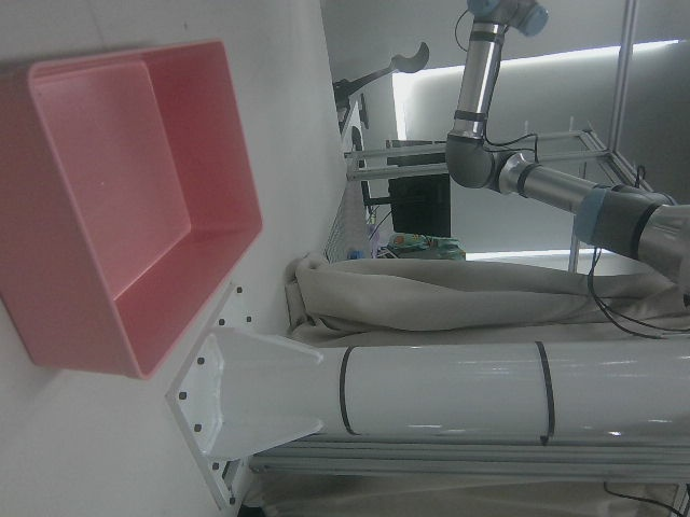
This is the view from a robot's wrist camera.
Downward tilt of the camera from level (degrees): 11
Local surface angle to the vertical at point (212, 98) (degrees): 1
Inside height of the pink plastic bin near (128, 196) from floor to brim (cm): 9.9
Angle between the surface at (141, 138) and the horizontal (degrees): 0
